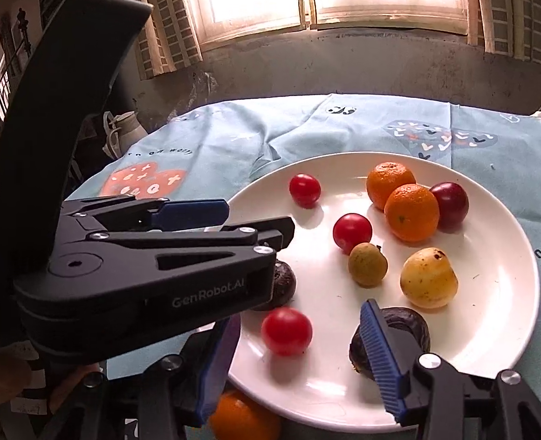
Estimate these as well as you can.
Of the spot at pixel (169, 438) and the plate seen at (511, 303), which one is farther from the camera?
The plate seen at (511, 303).
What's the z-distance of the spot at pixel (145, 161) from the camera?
~45.7 cm.
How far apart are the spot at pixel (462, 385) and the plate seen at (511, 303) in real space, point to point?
~12.6 cm.
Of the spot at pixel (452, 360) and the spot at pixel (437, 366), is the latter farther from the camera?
No.
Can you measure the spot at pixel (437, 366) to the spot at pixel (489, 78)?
~102.8 cm.
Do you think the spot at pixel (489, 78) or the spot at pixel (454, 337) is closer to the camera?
The spot at pixel (454, 337).
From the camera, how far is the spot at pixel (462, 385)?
~5.6 cm.
